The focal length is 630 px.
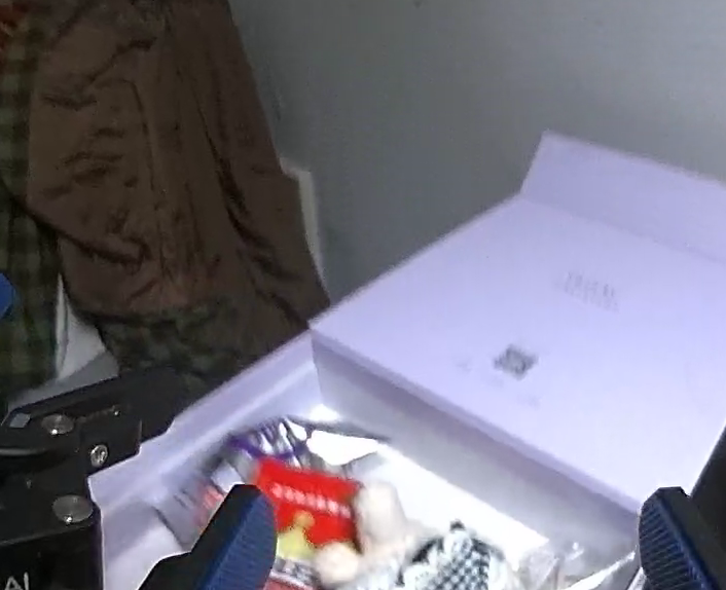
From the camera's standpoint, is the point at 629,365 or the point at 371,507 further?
the point at 629,365

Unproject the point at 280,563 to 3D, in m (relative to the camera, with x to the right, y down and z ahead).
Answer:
(-0.039, 0.115, 0.256)

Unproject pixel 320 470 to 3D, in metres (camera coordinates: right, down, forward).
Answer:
(-0.022, 0.082, 0.293)

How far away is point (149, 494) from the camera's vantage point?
306 mm

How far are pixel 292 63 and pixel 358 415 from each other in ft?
2.04

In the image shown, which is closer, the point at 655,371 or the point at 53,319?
the point at 655,371

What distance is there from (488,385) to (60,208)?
581mm

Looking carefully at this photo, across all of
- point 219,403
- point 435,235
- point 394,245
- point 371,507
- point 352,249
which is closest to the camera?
point 371,507

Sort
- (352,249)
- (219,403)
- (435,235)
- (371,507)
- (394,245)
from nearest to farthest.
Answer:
(371,507) < (219,403) < (435,235) < (394,245) < (352,249)

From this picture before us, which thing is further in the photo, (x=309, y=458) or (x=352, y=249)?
(x=352, y=249)

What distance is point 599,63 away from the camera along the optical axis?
47.8 centimetres

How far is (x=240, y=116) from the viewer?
32.67 inches

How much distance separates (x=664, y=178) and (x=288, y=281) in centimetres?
56.6

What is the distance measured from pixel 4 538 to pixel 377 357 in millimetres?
263

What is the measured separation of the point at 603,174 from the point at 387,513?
32.6 cm

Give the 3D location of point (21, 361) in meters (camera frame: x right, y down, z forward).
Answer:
(-0.418, 0.074, 0.686)

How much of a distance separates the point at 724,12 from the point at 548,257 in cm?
23.0

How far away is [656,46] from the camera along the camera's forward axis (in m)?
0.43

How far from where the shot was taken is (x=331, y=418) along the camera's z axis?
0.38 metres

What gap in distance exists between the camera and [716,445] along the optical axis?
0.852 ft

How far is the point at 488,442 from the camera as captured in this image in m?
0.29

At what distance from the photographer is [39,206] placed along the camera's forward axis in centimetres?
66.3

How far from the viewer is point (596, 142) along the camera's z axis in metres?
0.51
